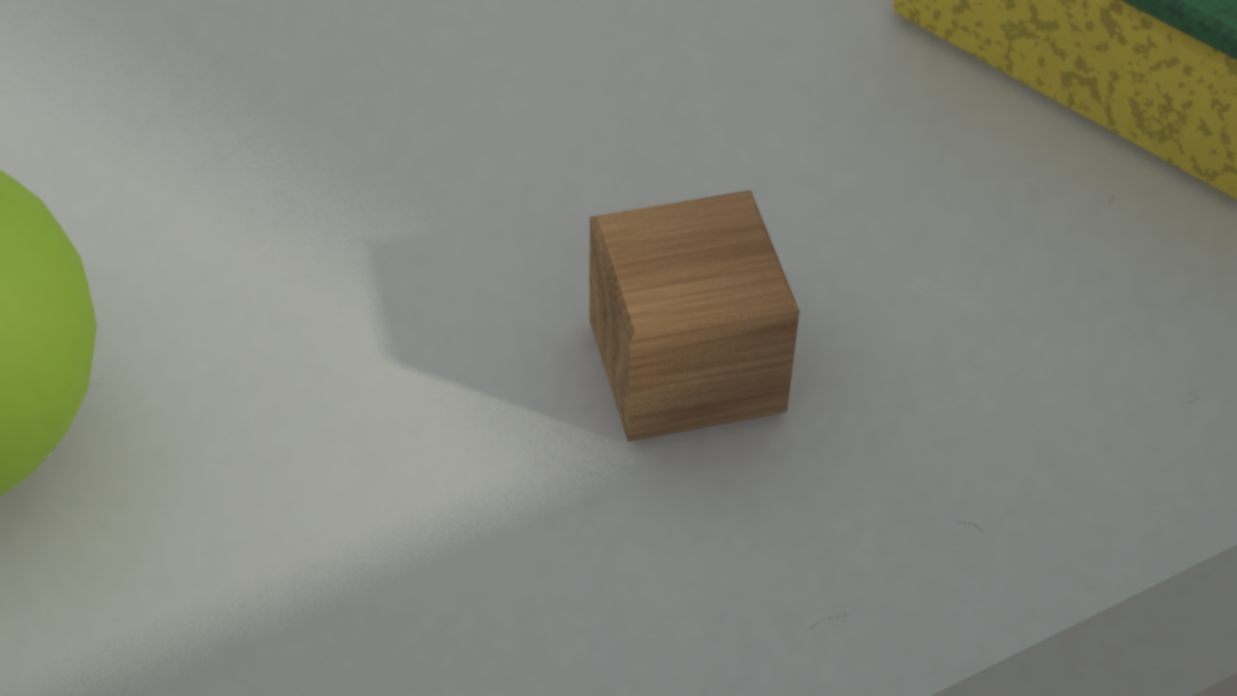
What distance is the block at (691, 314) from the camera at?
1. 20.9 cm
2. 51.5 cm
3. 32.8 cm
3. 32.8 cm
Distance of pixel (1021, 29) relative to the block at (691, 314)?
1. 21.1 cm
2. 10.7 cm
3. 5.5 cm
2. 10.7 cm
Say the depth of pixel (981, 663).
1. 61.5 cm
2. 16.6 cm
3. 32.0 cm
3. 32.0 cm
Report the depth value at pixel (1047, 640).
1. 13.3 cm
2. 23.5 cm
2. 23.5 cm
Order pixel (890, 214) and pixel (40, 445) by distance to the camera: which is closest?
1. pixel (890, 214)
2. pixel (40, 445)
2. pixel (40, 445)
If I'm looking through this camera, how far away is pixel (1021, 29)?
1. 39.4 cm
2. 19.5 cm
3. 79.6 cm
1. 39.4 cm
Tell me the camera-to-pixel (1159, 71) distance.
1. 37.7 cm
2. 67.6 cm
1. 37.7 cm
